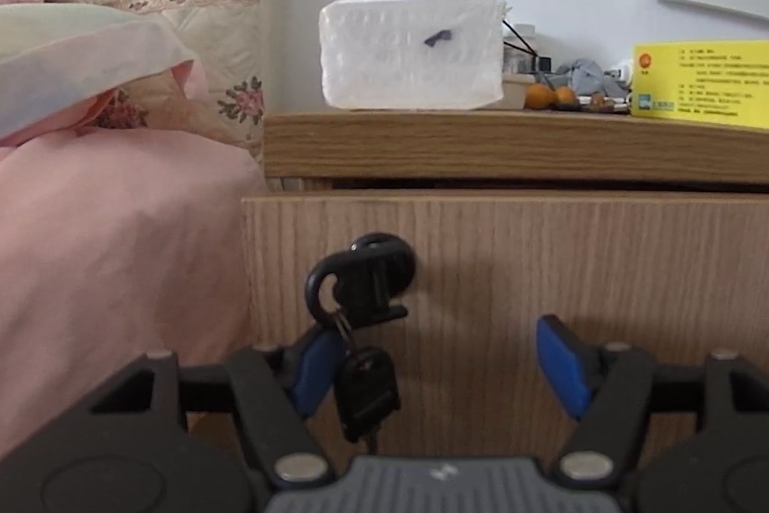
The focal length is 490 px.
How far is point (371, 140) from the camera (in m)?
0.18
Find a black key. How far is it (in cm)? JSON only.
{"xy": [366, 382], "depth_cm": 13.6}
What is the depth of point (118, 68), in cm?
27.5
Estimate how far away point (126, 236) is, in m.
0.22
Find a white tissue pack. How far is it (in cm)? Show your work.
Location: (406, 52)
Edges: (321, 52), (502, 52)
Size in the image = 502 - 321 = 181 px
Actual size ≈ 8.7 cm
Distance = focal length * actual size / size in the image = 490 * 8.7 / 181 = 23.6 cm
